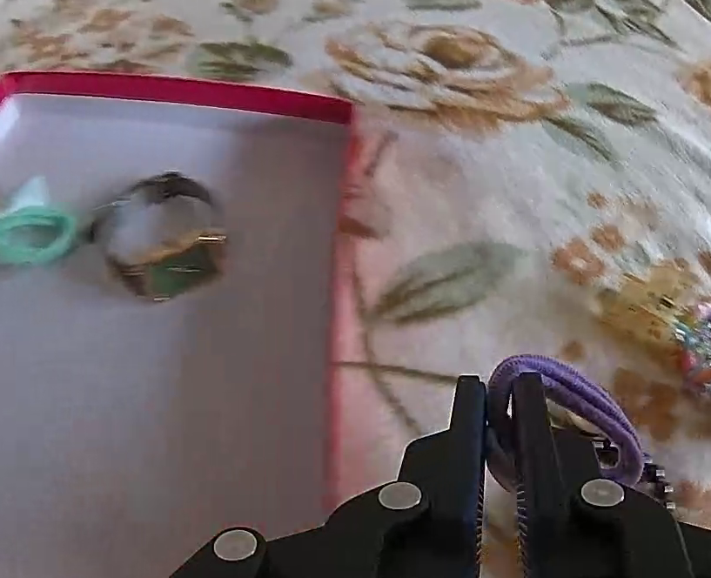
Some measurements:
### How far is the spot at pixel (502, 283) away from the spot at pixel (682, 467), in mm?
about 112 mm

### Is the spot at pixel (353, 391) further away from the camera than the spot at pixel (316, 112)?
no

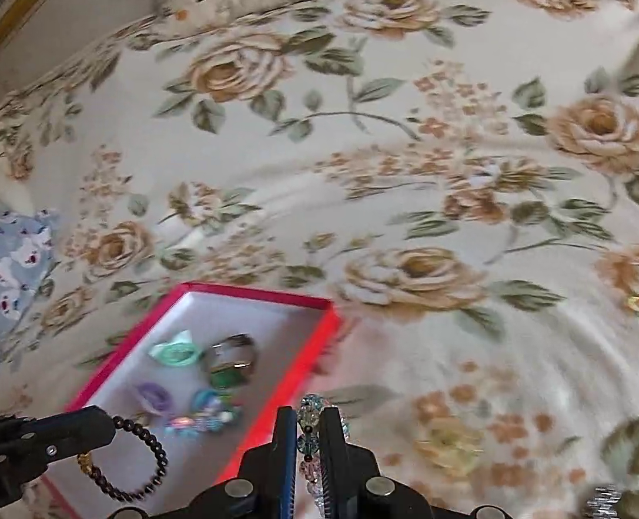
### How far is the spot at pixel (531, 284) away from the spot at pixel (551, 237), in mm?
about 86 mm

### Is the spot at pixel (311, 23) further away from the camera than the spot at pixel (531, 284)?
yes

